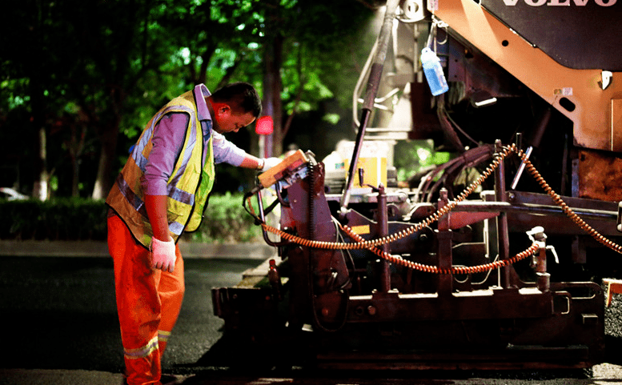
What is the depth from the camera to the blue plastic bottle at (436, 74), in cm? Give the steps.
Edge pixels: (426, 47), (440, 94)
Physical size across the view ≈ 39.4 cm
Size in pixels = √((440 - 426)² + (94 - 47)²) = 49 px
Focal length ≈ 510 px
Distance = focal length × physical size / size in pixels = 510 × 39.4 / 49 = 410.1 cm
